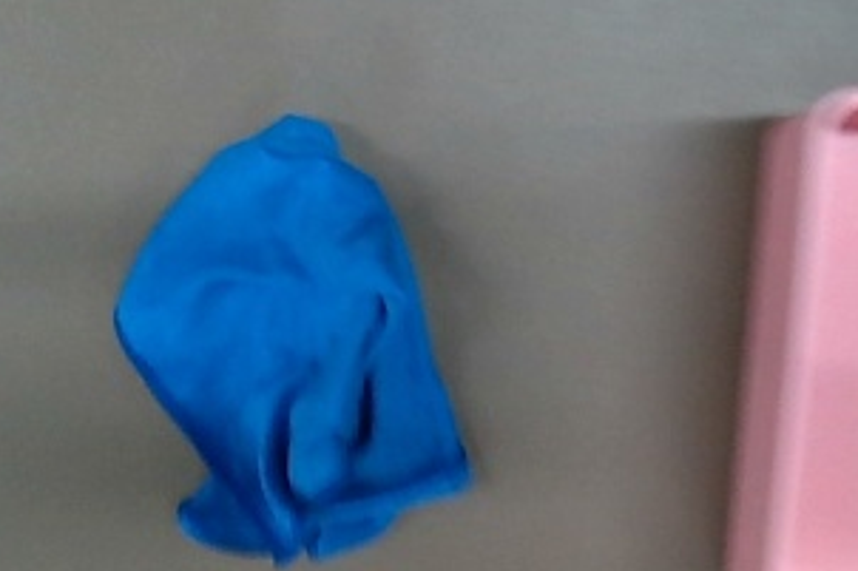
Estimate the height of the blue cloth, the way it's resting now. 0.038 meters
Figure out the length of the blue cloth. 0.174 meters
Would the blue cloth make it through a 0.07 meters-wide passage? No
